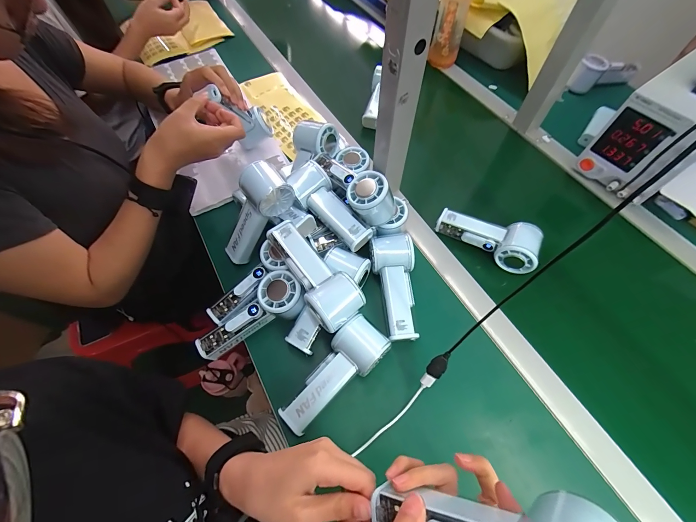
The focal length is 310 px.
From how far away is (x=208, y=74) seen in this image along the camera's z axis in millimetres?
451

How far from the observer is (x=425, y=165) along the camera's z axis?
1.06 metres

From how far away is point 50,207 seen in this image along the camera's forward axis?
465 mm

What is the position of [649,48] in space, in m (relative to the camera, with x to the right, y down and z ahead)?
(0.669, -0.470, 0.679)

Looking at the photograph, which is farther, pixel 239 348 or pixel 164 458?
pixel 239 348

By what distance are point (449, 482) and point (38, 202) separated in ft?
2.09

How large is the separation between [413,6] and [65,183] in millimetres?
517

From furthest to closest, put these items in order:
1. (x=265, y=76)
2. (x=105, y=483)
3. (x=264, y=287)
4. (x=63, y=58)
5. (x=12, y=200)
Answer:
1. (x=265, y=76)
2. (x=63, y=58)
3. (x=12, y=200)
4. (x=264, y=287)
5. (x=105, y=483)

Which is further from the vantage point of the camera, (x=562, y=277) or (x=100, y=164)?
(x=562, y=277)

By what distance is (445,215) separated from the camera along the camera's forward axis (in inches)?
19.60

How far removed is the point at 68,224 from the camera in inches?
19.11

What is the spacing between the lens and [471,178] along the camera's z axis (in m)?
1.03

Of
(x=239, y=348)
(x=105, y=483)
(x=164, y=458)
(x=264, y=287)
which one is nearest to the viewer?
(x=105, y=483)

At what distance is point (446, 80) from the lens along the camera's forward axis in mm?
812

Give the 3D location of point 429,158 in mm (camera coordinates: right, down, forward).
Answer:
(276, -347, 1041)

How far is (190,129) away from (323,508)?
17.45 inches

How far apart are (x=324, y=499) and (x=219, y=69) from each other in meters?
0.55

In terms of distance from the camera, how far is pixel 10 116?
0.38 metres

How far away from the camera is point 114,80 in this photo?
0.59 meters

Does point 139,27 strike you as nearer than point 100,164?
No

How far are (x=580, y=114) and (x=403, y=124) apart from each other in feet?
2.12

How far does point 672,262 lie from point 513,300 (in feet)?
1.04

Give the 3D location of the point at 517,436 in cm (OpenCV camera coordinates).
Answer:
(20.8, 21.5, 37.6)
